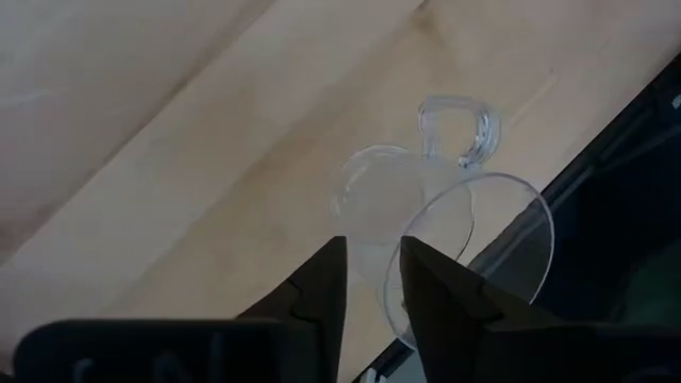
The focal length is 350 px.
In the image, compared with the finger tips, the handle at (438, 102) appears higher.
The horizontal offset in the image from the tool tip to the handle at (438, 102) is 4.8 centimeters right.
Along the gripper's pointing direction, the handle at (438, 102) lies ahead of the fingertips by 12.0 centimeters.
